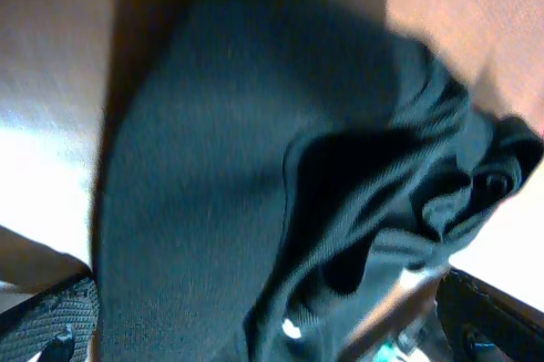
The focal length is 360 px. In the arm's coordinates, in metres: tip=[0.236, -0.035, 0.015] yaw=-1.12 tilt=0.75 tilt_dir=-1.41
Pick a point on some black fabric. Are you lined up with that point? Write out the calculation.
Black fabric: at (223, 256)
Going straight down, the gripper lands at: (207, 235)
Gap right in the picture ≈ 0.003 m
Gap up in the picture ≈ -0.010 m
Picture right, in the arm's axes = (cos(yaw), sin(yaw)) = (cos(-1.12), sin(-1.12)) = (0.436, -0.900)
Picture up, in the arm's axes = (-sin(yaw), cos(yaw)) = (0.900, 0.436)
Move = gap right × picture right + gap up × picture up = 0.003 × (0.436, -0.900) + (-0.010) × (0.900, 0.436) = (-0.008, -0.007) m
New position = tip + move = (0.236, -0.035) + (-0.008, -0.007) = (0.228, -0.042) m
Length of the move = √((-0.008)² + (-0.007)²) = 0.011 m
Lined up (within 0.02 m)? 0.011 < 0.02, so yes
